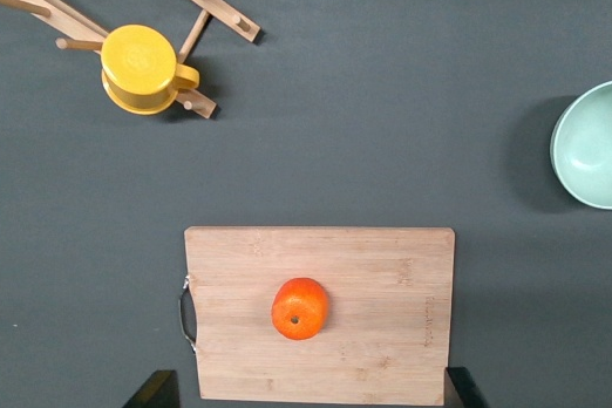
Prompt: Can the hand, opened 1.7in, get around the orange?
Response: Nope.

